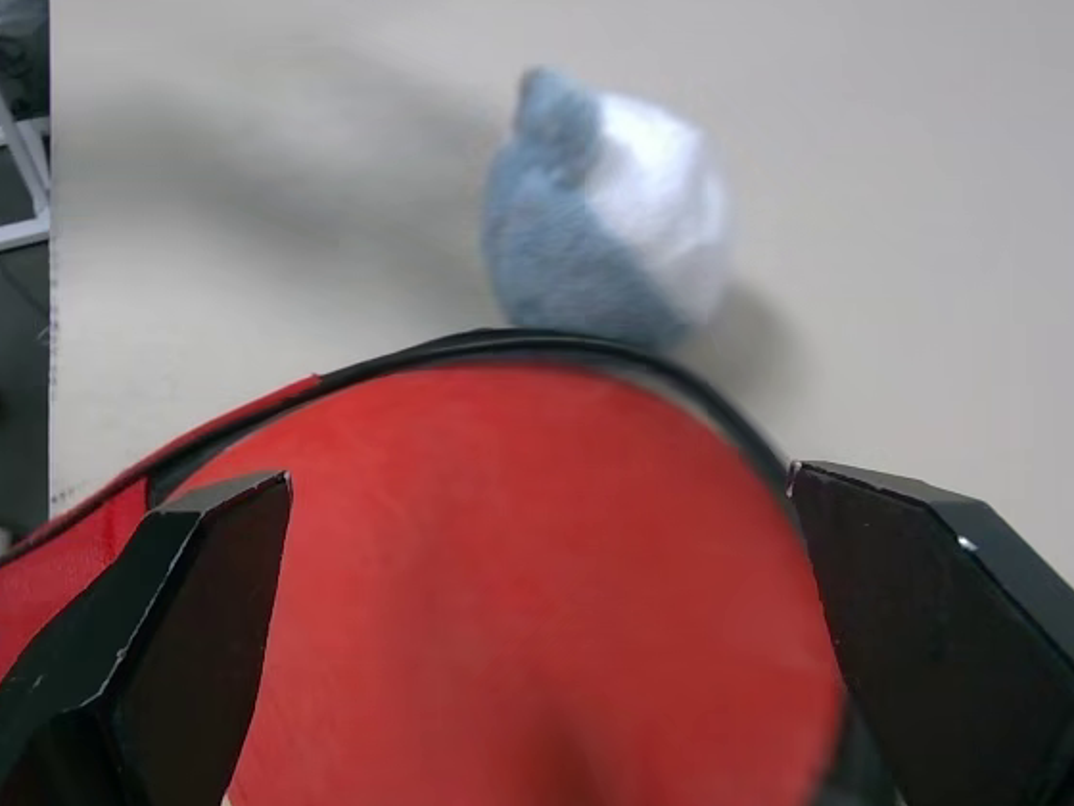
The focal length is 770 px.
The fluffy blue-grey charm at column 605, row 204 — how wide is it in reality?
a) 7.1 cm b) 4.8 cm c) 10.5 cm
a) 7.1 cm
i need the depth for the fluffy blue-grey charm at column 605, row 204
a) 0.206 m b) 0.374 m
a) 0.206 m
